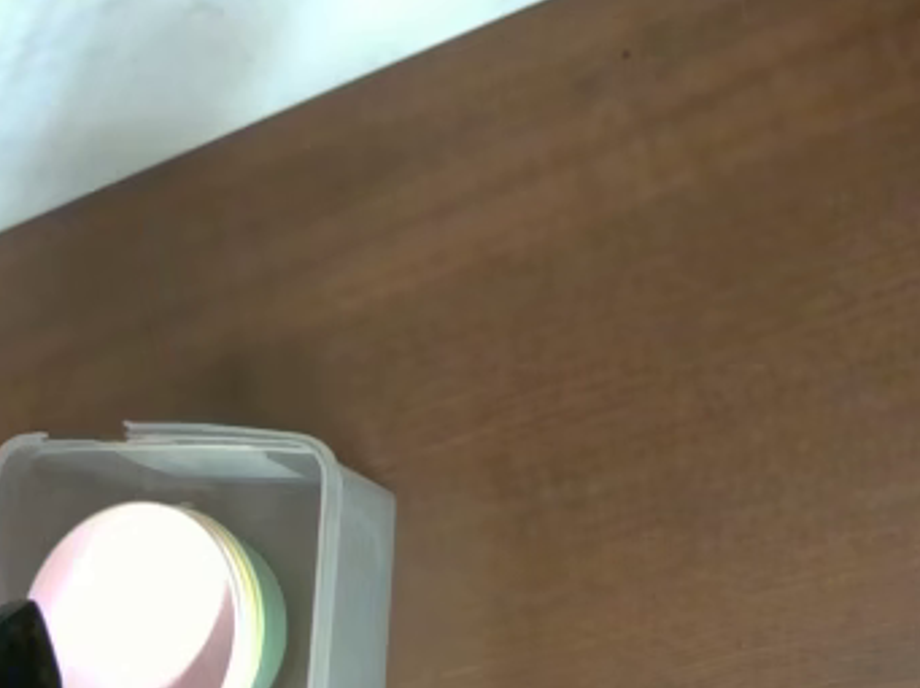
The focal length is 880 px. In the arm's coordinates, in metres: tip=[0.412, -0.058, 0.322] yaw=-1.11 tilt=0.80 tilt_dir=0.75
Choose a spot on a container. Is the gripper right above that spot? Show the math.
Container: at (341, 551)
Where the gripper would land: (689, 636)
Gap right in the image ≈ -0.141 m
Gap up in the image ≈ 0.035 m
Image right, in the arm's axes = (cos(yaw), sin(yaw)) = (cos(-1.11), sin(-1.11)) = (0.445, -0.896)
Image up, in the arm's axes = (-sin(yaw), cos(yaw)) = (0.896, 0.445)
Move = gap right × image right + gap up × image up = -0.141 × (0.445, -0.896) + 0.035 × (0.896, 0.445) = (-0.031, 0.142) m
Target = tip + move = (0.412, -0.058) + (-0.031, 0.142) = (0.381, 0.084) m
Distance to move = √((-0.031)² + 0.142²) = 0.145 m
Lined up (within 0.02 m)? 0.145 ≥ 0.02, so no
